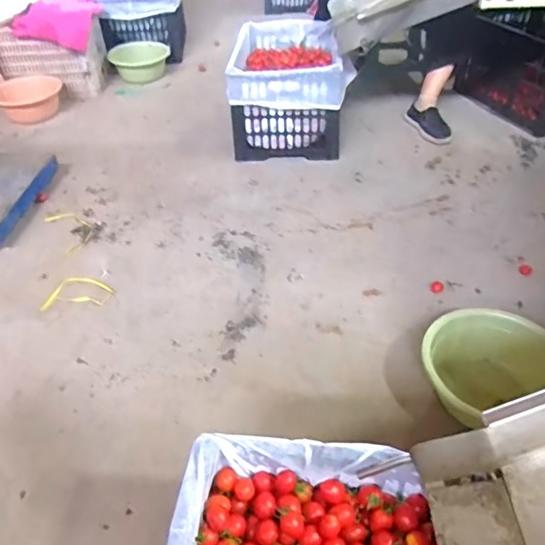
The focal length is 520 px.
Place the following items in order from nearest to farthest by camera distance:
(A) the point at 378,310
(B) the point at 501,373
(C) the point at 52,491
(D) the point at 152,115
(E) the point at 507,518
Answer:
(E) the point at 507,518, (C) the point at 52,491, (B) the point at 501,373, (A) the point at 378,310, (D) the point at 152,115

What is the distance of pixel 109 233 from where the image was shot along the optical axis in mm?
1421

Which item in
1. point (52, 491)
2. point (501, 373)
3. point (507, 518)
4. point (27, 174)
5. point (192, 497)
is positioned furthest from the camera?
point (27, 174)

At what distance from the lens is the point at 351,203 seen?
148.9 centimetres

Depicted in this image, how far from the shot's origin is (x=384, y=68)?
212.8cm

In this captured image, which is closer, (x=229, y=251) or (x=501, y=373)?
(x=501, y=373)

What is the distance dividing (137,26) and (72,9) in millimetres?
378

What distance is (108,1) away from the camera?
227.5 centimetres

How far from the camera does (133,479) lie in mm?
897

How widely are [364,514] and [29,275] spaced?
102.2 cm

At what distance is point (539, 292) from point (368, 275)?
1.280 feet

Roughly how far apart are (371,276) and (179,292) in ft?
1.506

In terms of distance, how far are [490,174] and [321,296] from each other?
0.723m

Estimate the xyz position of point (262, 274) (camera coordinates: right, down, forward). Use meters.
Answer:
(-0.024, 0.006, 1.259)

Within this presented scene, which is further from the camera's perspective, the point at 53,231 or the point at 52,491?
the point at 53,231

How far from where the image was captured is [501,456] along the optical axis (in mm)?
537

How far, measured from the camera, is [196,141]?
176.2 centimetres

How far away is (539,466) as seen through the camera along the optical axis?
528mm

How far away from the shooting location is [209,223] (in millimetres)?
1444

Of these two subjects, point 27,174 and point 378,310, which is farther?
point 27,174

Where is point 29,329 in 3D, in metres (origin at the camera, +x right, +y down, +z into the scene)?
(-0.540, 0.126, 1.155)

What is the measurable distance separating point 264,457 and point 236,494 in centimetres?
5.6

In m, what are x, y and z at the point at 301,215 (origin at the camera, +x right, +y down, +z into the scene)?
(0.079, -0.159, 1.444)
